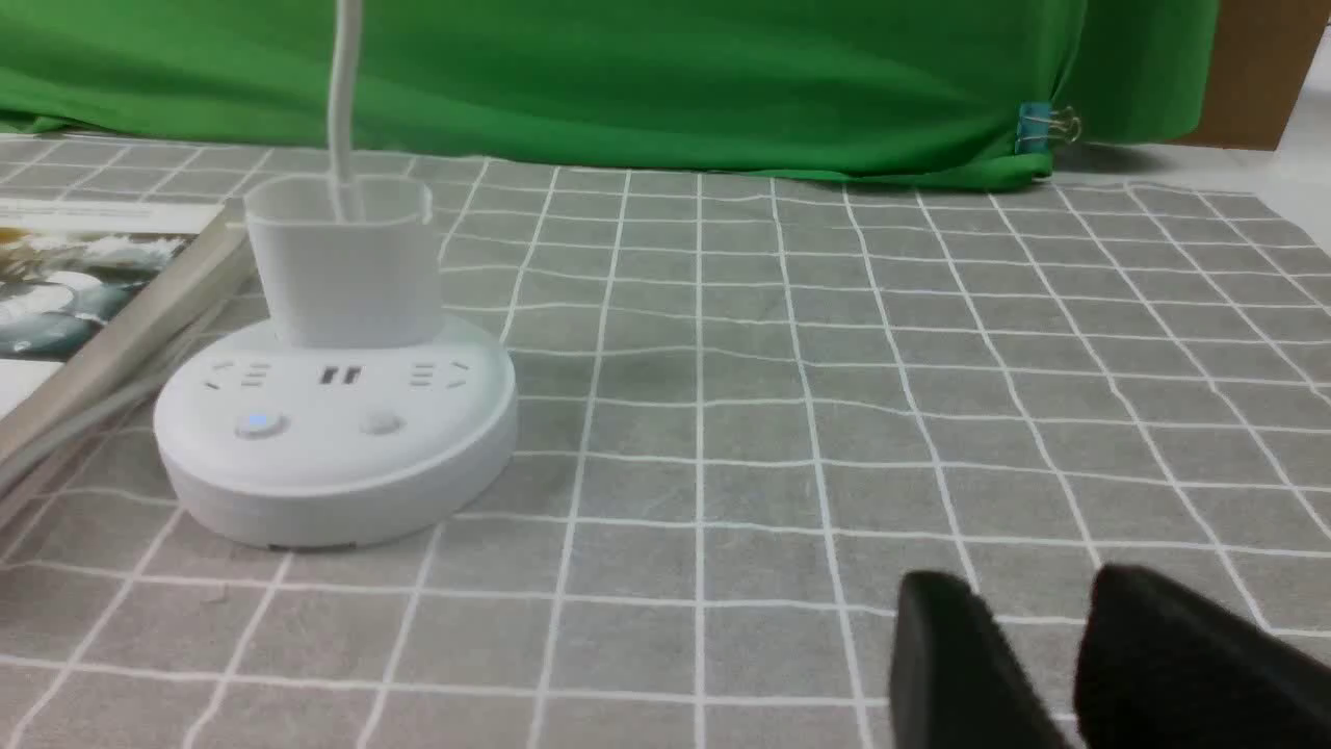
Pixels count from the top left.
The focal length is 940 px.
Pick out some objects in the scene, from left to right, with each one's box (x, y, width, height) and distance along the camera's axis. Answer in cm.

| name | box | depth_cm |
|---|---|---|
| green cloth | [0, 0, 1088, 188] | 62.5 |
| magazine | [0, 199, 253, 263] | 40.2 |
| white plastic lamp base | [154, 316, 363, 232] | 33.8 |
| blue binder clip | [1014, 102, 67, 52] | 62.8 |
| green cloth | [1061, 0, 158, 143] | 64.3 |
| brown cardboard box | [1179, 0, 152, 150] | 69.5 |

